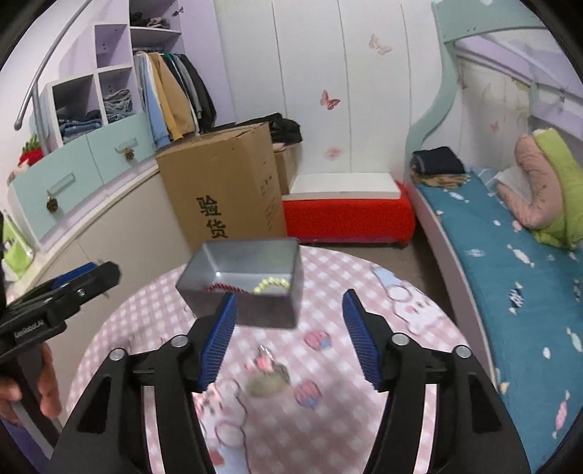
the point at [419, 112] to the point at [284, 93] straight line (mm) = 868
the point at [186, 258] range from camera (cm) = 111.8
